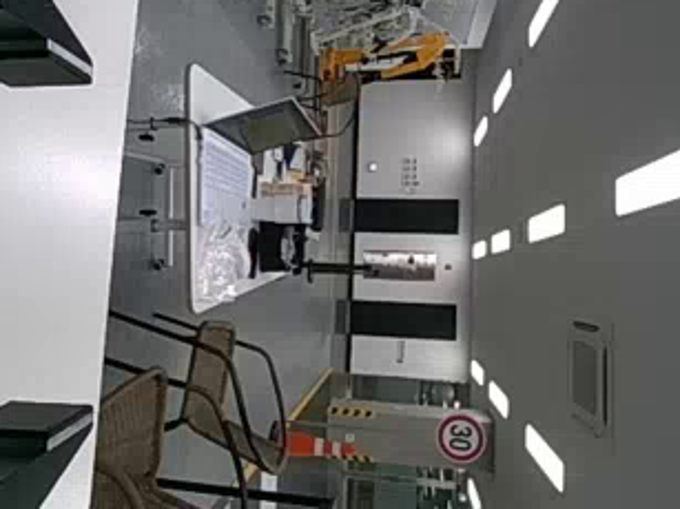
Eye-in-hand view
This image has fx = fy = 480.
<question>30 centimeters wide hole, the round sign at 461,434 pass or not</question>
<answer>No</answer>
